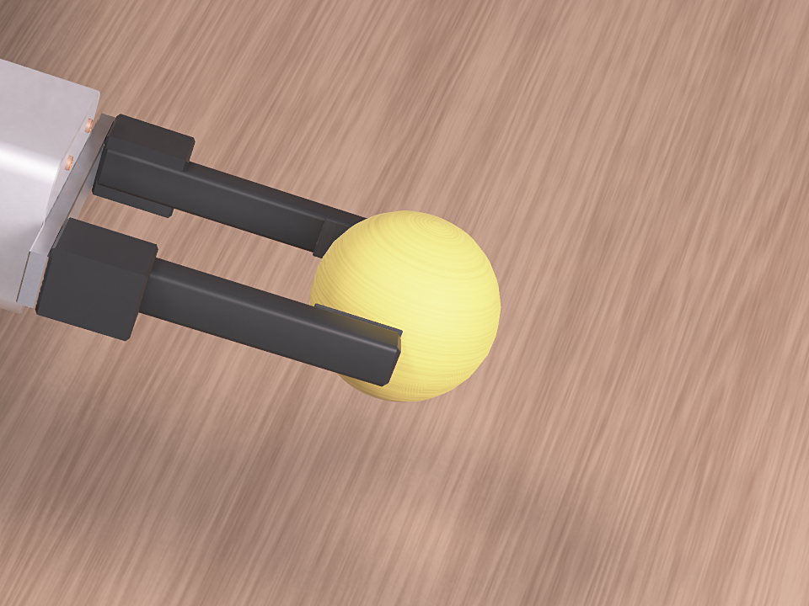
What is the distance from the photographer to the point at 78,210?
0.53 meters

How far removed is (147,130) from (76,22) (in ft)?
1.42

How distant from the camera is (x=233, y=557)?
78.8 cm

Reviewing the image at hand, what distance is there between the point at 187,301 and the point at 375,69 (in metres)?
0.48

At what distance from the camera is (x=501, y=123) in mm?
921

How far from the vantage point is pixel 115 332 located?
47.5cm

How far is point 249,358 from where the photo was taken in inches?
33.27

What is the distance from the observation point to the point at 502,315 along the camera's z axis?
0.86 m

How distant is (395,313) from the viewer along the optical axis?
0.50 meters

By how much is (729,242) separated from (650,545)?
0.629 ft

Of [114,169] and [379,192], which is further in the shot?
[379,192]

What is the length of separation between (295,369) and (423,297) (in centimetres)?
34.6

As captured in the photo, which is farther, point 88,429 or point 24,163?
point 88,429

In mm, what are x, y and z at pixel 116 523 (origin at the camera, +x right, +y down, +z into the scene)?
(-149, 115, 798)

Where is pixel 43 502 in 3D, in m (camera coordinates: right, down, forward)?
(-0.189, 0.104, 0.805)

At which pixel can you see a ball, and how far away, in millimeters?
(415, 298), 503 millimeters

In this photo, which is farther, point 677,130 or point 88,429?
point 677,130

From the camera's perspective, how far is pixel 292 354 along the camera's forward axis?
0.49 m
